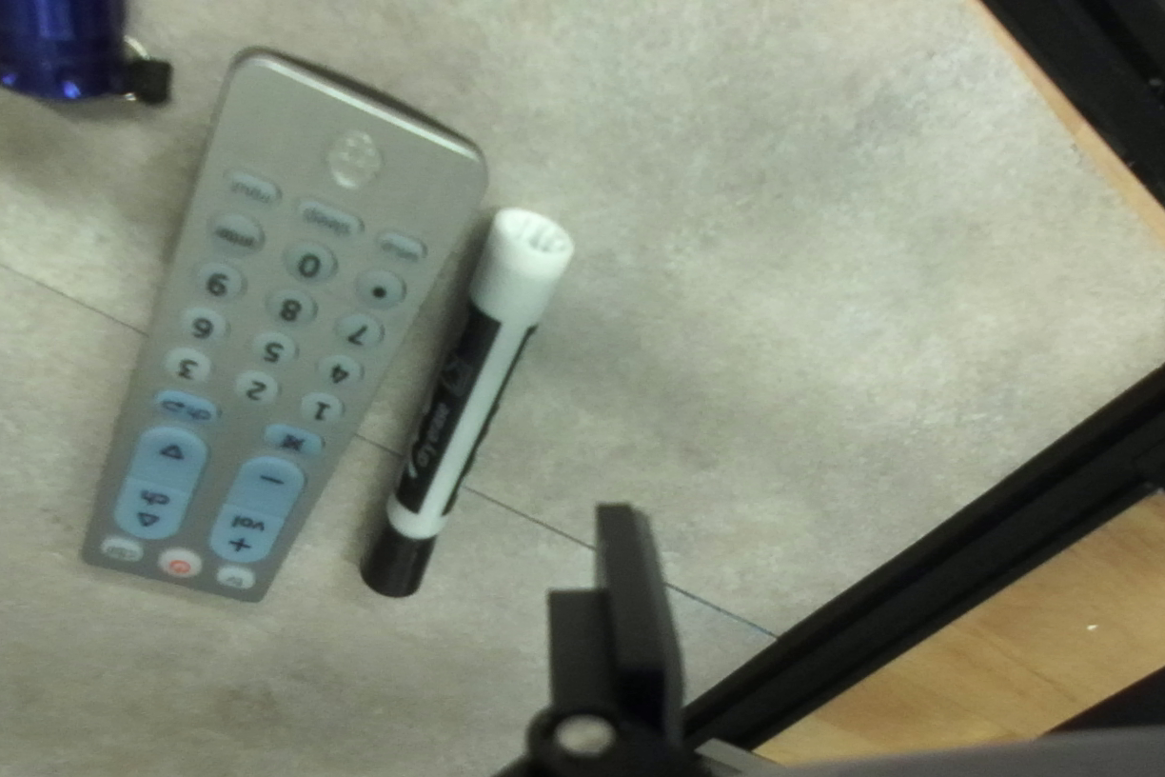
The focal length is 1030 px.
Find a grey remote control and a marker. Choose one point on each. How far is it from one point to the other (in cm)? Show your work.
Grey remote control: pixel (338, 184), depth ≈ 18.9 cm
Marker: pixel (528, 248), depth ≈ 21.6 cm
Difference across the image ≈ 3.4 cm
Depth difference = 21.6 − 18.9 = 2.7 cm
Distance = √(difference across the image² + depth difference²) = √(3.4² + 2.7²) = 4.3 cm
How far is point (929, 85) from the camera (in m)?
0.214
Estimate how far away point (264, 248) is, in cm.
19.9
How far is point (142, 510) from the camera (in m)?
0.253
